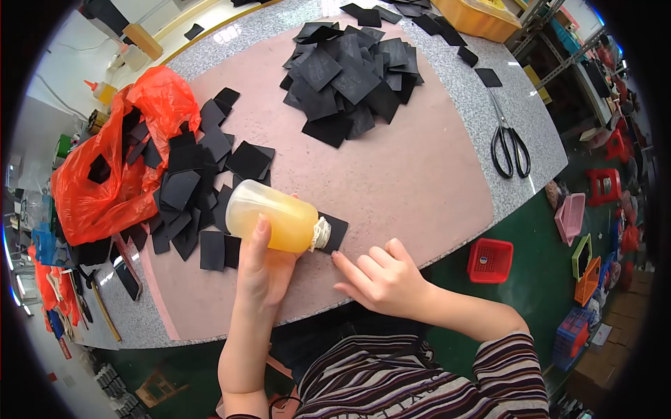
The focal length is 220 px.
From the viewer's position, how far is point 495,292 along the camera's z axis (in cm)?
112.6

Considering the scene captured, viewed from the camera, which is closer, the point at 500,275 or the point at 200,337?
the point at 200,337

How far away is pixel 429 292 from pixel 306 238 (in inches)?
7.21

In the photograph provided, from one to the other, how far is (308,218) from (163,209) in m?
0.27

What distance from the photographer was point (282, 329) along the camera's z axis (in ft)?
1.49

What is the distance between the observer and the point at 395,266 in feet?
0.84

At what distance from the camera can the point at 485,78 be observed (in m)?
0.31

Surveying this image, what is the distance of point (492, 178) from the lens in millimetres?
305

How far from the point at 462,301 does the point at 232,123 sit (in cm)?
46.8

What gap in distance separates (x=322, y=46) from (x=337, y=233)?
28.9cm

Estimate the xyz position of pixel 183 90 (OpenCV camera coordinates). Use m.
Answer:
(-0.271, -0.221, 0.268)

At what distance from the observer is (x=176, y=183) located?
10.75 inches

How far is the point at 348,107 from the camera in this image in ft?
0.95

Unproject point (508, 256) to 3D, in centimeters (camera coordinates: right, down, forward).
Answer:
(101.9, 25.6, 91.8)

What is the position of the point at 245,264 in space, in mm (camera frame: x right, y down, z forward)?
(-97, 57, 217)

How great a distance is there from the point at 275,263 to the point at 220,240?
0.11 meters

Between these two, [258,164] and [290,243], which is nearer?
[290,243]

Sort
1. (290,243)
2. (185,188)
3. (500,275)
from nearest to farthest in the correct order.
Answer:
(290,243) → (185,188) → (500,275)

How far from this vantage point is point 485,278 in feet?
2.94

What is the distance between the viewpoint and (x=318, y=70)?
0.26 m

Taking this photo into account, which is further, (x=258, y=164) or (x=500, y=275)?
(x=500, y=275)

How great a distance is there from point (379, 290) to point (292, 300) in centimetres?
13.8

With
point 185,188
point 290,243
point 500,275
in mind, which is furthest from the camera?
point 500,275
